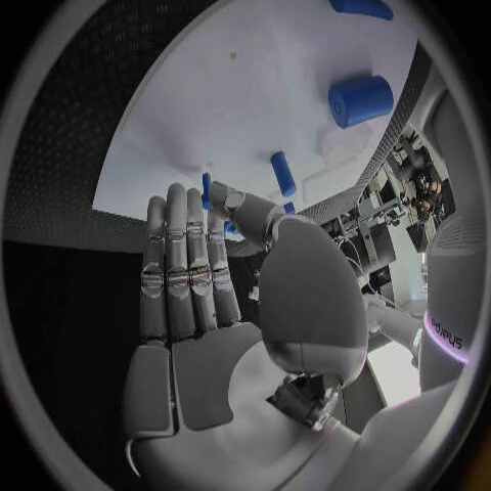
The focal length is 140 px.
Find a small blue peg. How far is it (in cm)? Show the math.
Position in the image: (282, 173)
Opposite edges: (275, 152), (291, 196)
Size in pixels = √((291 − 275)² + (196 − 152)²) = 47 px
Physical size ≈ 4.2 cm
Depth = focal length × physical size / size in pixels = 140 × 4.2 / 47 = 12.5 cm
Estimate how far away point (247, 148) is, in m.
0.123
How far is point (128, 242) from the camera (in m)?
0.222
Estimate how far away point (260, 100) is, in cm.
8.3
